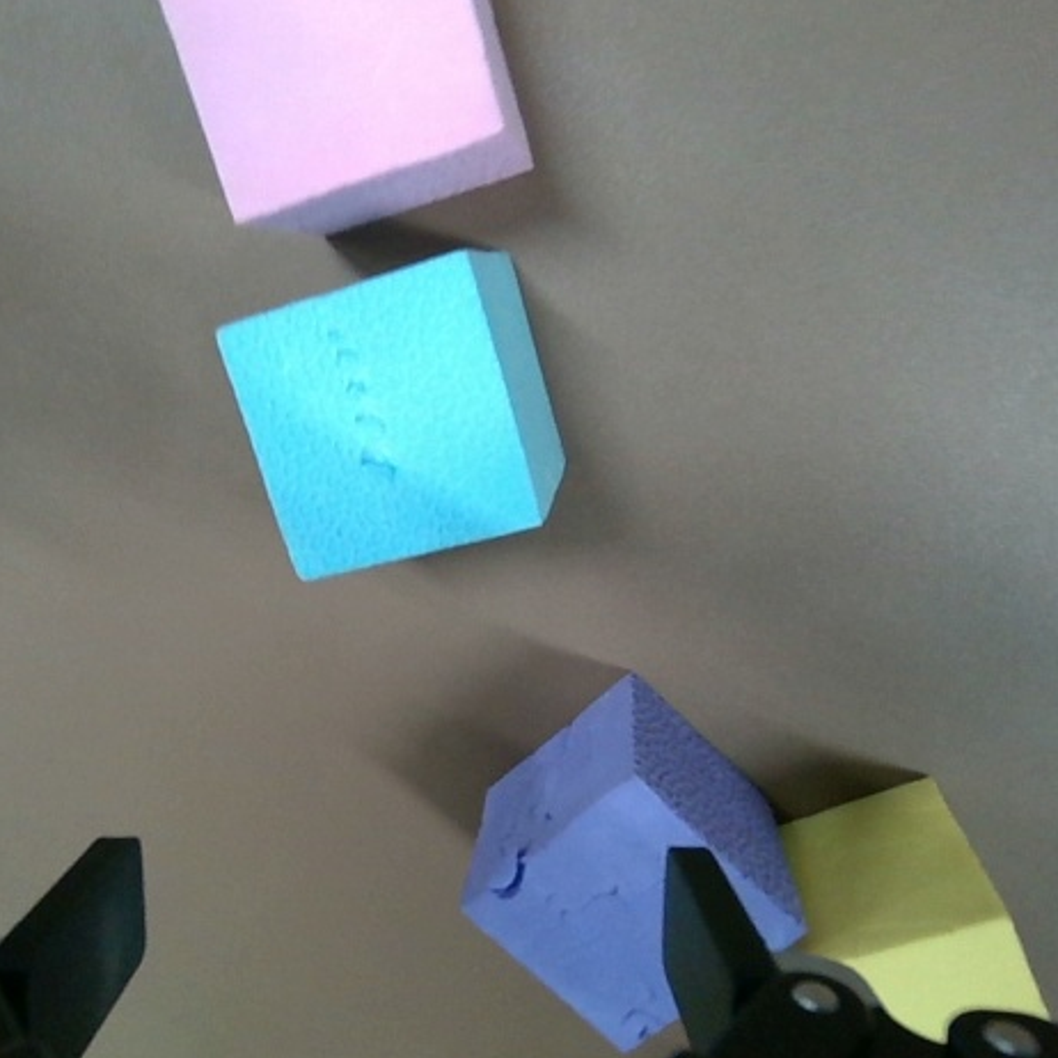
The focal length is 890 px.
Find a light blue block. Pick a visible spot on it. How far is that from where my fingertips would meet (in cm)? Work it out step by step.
Where the fingertips would meet: at (404, 890), depth ≈ 16.4 cm
Light blue block: at (388, 422), depth ≈ 19.1 cm
Ahead = object depth - fingertip depth = 19.1 - 16.4 = 2.7 cm
Right of the fingertips ≈ -0.5 cm
Down from the fingertips ≈ -9.1 cm
Distance = √(ahead² + right² + down²) = √(2.7² + (-0.5)² + (-9.1)²) = 9.5 cm
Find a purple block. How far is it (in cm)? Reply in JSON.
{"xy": [605, 855], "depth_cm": 21.6}
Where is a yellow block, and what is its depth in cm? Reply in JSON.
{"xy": [914, 898], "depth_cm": 22.1}
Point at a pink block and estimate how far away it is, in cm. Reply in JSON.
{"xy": [340, 99], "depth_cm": 17.3}
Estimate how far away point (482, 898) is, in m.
0.23
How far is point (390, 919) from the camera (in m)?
0.31
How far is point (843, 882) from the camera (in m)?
0.24
